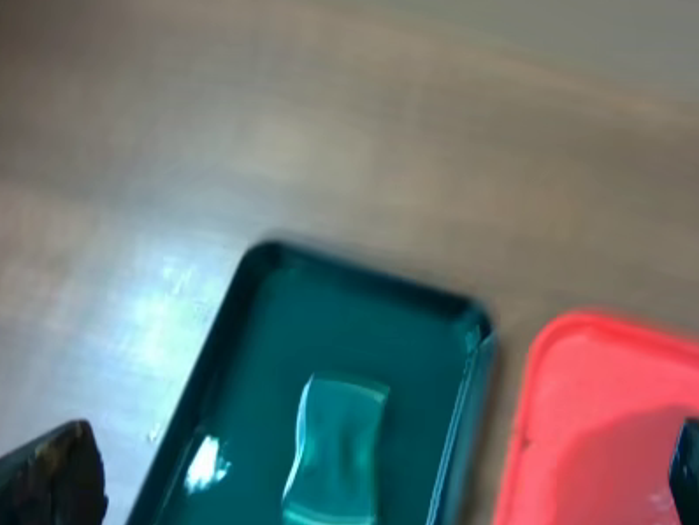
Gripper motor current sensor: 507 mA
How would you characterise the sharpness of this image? The image is rather blurry, with soft edges and little fine detail.
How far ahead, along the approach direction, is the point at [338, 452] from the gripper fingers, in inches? 8.4
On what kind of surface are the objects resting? They are resting on a smooth, brownish-grey surface.
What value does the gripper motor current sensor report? The gripper motor current sensor reports 507 mA.
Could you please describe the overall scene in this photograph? A dark green tray holding a green, slightly wavy object rests beside a red tray, which is only partly in view. Dark gripper parts are visible near the lower left and lower right edges. The surface around the trays is brownish-grey and mostly clear.
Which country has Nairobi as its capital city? Nairobi is the capital city of Kenya.
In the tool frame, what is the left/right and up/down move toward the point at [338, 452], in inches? 1.3 left and 8.7 down
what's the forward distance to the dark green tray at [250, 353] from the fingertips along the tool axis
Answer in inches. 10.5
